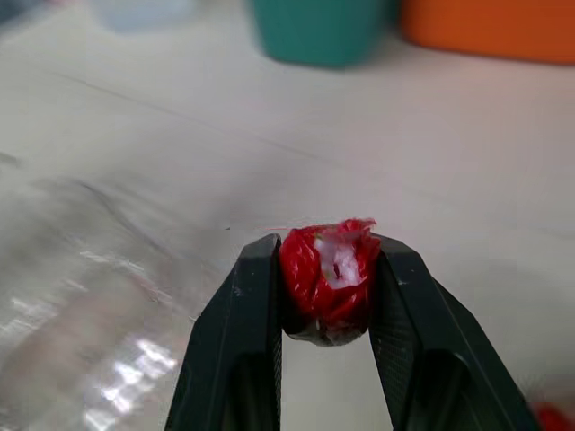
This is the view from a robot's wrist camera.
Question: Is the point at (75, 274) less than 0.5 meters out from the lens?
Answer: Yes

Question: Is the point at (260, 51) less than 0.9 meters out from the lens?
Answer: Yes

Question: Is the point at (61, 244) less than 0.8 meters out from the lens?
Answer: Yes

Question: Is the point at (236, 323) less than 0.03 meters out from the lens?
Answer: No

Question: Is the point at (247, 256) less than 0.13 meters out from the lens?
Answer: Yes

